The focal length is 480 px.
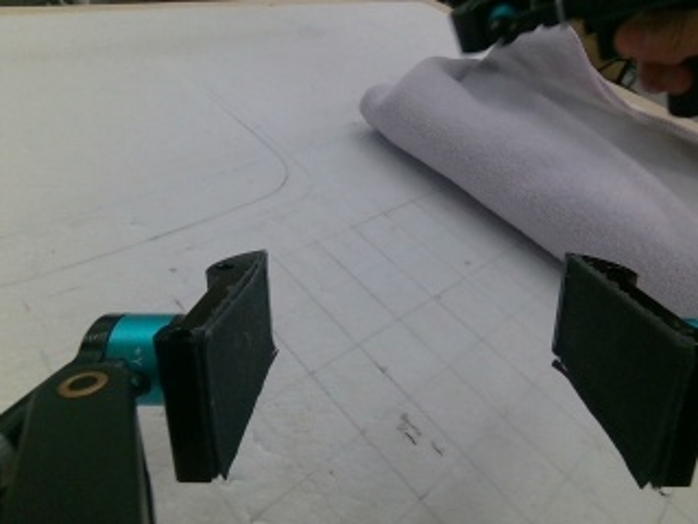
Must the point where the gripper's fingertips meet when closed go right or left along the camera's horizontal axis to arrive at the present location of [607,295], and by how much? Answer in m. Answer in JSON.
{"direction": "right", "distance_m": 0.032}

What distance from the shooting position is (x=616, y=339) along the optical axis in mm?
80

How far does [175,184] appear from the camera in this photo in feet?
0.669

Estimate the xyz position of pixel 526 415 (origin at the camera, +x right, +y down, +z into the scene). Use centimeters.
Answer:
(5.7, 4.9, 14.9)

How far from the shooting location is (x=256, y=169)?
0.729ft

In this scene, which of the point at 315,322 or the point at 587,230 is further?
the point at 587,230

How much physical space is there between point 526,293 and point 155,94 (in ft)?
0.703

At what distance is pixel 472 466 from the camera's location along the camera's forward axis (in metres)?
0.133

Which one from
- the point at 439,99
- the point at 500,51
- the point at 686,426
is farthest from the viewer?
the point at 500,51

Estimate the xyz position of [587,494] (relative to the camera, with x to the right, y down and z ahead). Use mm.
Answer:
(69, 67, 132)

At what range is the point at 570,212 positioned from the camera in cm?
19.9

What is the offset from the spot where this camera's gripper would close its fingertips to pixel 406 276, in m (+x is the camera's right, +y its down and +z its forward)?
(0.009, -0.002, 0.074)

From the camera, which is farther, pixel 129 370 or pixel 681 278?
pixel 681 278

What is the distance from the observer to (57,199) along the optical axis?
185 mm

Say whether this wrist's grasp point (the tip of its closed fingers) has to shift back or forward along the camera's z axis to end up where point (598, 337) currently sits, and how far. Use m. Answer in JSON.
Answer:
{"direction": "back", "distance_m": 0.027}

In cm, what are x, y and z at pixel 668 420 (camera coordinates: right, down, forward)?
(4.7, 2.3, 6.7)

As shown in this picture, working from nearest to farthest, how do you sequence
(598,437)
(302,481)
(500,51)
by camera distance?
(302,481) < (598,437) < (500,51)

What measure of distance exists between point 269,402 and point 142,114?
17.3 cm

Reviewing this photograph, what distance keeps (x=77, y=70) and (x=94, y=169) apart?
0.097 metres

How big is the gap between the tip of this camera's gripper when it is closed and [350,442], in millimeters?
50

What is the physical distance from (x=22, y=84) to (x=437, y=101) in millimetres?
208

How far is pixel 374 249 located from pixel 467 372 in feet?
0.208

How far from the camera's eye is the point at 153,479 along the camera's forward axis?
11.8 cm

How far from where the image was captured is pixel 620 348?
7.9cm

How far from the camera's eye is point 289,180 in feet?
0.724
